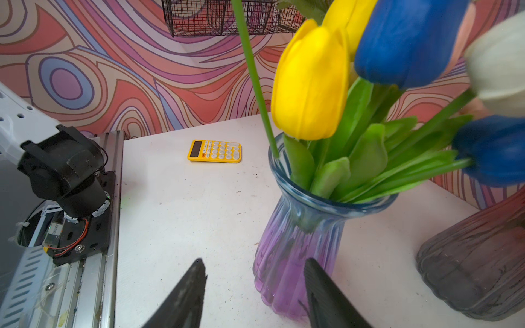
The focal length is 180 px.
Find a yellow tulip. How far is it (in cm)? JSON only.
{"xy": [310, 83], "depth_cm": 7.3}
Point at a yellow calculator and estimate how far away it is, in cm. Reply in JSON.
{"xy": [206, 151], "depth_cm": 50.6}
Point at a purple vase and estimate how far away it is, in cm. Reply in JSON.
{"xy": [301, 235], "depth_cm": 17.1}
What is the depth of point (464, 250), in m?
0.242
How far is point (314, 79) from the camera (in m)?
0.072
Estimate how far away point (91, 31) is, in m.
0.449
